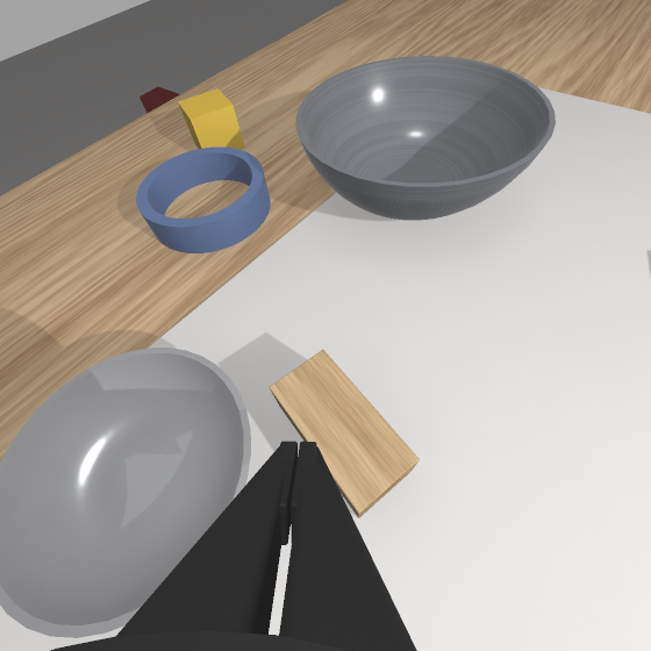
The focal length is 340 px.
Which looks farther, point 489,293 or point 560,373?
point 489,293

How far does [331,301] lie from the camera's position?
20.7 cm

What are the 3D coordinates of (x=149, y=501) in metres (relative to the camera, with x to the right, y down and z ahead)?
(-0.078, 0.078, 0.151)

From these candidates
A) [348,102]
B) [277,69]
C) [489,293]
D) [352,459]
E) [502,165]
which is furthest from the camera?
[277,69]

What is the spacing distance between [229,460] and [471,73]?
29.8cm

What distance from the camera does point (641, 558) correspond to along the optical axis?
13.0 cm

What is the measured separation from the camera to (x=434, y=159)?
26.8 cm

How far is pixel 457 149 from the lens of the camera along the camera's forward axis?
26.3 cm

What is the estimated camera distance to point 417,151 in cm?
27.4

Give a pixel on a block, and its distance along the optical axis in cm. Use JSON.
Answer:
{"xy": [344, 431], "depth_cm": 13.8}

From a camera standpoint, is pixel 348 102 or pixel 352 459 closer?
pixel 352 459

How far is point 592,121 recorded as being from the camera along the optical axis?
286 mm

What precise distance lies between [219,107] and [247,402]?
24.5 centimetres

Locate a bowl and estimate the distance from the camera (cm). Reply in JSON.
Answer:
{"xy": [116, 487], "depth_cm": 15.5}

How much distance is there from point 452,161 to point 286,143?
0.478ft

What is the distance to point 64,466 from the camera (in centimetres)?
15.6

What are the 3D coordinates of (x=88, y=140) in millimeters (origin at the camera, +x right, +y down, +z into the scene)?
(-1470, -1152, 2132)

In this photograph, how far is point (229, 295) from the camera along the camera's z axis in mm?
216

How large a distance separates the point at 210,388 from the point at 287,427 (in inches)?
1.63
